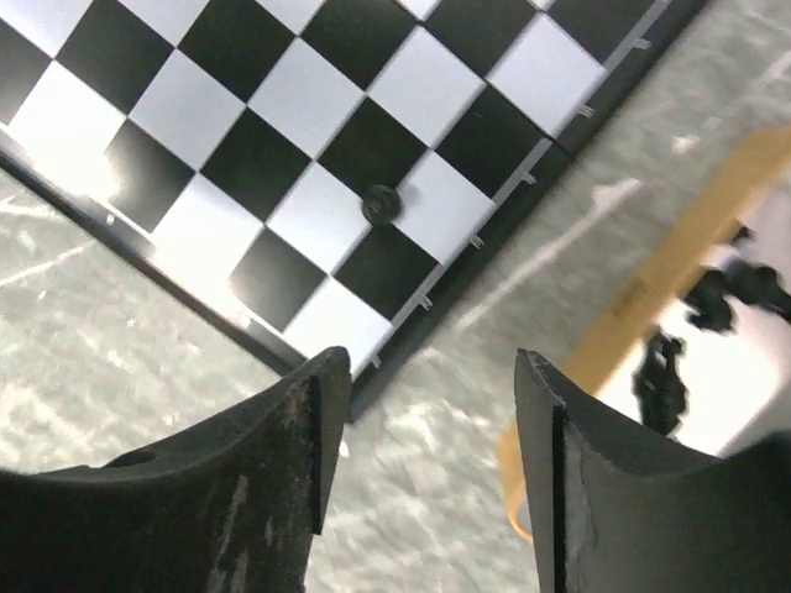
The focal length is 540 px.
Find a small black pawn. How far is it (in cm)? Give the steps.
Pixel: (382, 203)
Endpoints: (367, 192), (395, 220)
Apparent span = √((395 − 367)² + (220 − 192)²) = 40 px
Physical span ≈ 1.5 cm
Depth = focal length × physical span / apparent span = 540 × 1.5 / 40 = 20.2 cm
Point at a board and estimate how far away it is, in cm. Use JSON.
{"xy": [204, 120], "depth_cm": 20.0}
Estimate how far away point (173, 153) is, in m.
0.20
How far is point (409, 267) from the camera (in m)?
0.21
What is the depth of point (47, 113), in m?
0.20
